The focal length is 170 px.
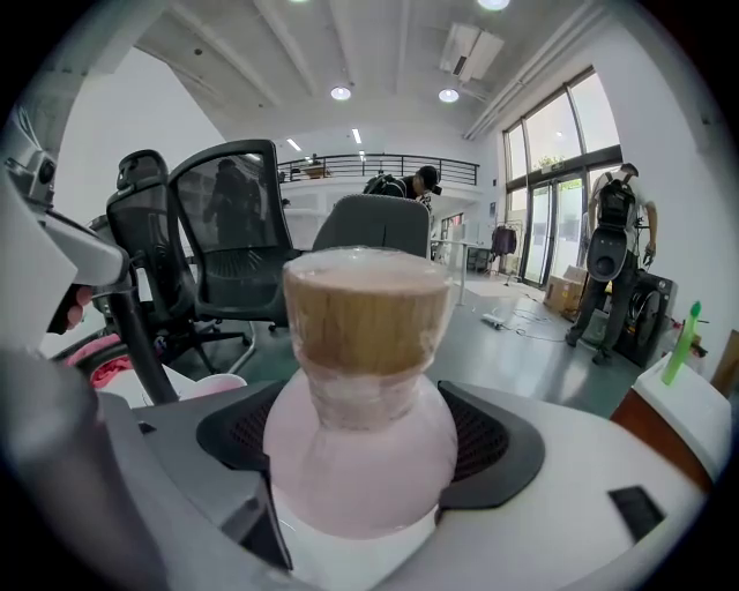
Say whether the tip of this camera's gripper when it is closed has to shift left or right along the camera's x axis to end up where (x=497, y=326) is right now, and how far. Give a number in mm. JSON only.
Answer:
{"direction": "right", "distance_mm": 1263}

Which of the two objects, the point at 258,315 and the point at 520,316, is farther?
the point at 520,316

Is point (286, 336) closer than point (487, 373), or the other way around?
point (487, 373)

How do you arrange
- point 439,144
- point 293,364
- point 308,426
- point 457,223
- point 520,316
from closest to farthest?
point 308,426, point 293,364, point 520,316, point 439,144, point 457,223

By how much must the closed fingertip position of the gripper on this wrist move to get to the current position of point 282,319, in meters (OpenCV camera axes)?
(-0.295, 0.030, 0.475)

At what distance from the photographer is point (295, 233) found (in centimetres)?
107.2

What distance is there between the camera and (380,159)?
14.006 ft

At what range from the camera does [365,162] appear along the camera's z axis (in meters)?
4.324

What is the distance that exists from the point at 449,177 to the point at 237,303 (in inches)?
233.92

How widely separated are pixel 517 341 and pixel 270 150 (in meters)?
1.908

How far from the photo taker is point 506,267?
3.799 meters

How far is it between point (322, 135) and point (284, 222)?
5611 mm

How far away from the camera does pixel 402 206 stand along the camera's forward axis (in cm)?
49.1

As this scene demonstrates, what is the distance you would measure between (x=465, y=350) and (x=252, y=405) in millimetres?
1326

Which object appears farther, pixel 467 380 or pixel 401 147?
pixel 401 147

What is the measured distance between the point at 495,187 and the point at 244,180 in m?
5.575

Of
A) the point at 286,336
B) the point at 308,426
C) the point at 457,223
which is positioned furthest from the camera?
the point at 457,223

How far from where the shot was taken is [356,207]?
471 millimetres

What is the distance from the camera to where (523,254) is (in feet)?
10.514

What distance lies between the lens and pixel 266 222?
49.5 centimetres

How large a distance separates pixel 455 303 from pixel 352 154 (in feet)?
16.564

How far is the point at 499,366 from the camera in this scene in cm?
91.9

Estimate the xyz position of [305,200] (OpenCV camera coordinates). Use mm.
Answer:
(-1872, -2895, 4728)

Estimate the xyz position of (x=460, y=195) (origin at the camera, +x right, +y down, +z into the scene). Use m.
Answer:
(2.768, -2.990, 4.418)

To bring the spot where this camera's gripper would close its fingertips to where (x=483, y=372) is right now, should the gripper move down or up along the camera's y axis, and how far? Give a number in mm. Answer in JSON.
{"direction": "down", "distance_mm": 408}

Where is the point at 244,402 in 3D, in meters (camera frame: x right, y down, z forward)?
(-0.056, 0.049, 0.062)

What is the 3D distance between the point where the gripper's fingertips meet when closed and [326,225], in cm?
50.0
